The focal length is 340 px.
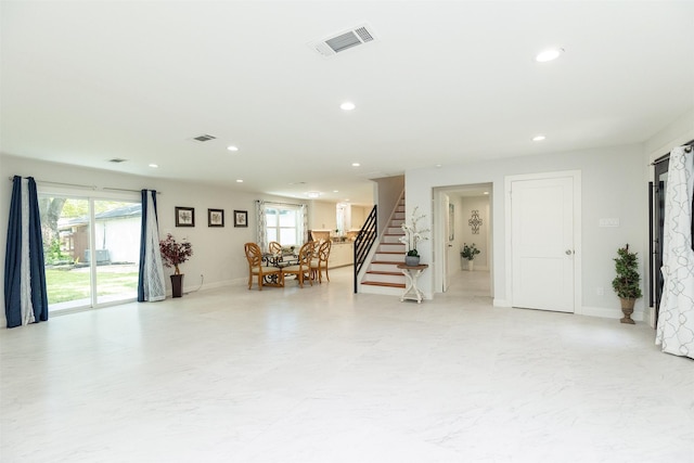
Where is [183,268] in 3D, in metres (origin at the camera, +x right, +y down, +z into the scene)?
(-3.61, 0.81, 7.45)

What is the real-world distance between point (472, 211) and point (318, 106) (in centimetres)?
866

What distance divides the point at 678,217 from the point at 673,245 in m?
0.29

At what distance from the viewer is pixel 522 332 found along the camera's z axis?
4168 mm

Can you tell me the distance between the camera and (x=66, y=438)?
2.15 m

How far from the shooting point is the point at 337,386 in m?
2.79

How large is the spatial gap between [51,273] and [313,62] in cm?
584

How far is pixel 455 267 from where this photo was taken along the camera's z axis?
976 cm

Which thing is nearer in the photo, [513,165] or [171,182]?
[513,165]

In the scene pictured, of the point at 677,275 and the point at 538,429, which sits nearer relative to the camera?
the point at 538,429

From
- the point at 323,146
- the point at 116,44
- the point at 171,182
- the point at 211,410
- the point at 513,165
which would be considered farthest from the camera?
the point at 171,182

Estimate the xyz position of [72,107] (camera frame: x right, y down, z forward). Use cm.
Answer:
(-246, -111, 302)

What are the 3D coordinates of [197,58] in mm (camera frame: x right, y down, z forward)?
(-975, -1134, 2205)

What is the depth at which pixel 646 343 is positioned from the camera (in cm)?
370

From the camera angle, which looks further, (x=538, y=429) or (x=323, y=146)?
(x=323, y=146)

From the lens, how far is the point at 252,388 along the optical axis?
277 cm

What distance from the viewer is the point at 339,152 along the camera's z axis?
488cm

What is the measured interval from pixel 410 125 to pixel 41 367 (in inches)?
176

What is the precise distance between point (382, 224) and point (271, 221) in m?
3.65

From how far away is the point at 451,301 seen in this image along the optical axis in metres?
5.99

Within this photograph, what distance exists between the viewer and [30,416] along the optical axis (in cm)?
240

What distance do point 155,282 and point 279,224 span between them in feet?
14.1

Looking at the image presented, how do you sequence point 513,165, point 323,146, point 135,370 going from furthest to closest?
point 513,165
point 323,146
point 135,370
